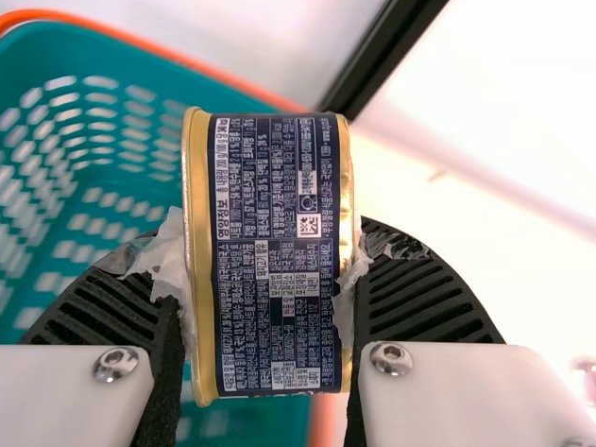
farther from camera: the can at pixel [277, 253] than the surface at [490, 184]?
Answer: no
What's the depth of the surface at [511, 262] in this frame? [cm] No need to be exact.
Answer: ~48 centimetres
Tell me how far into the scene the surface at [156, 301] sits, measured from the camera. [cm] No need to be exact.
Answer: ~9 centimetres
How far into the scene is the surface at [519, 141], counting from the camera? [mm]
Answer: ~497 millimetres
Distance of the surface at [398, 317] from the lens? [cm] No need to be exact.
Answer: ~8 centimetres
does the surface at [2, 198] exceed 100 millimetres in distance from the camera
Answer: yes
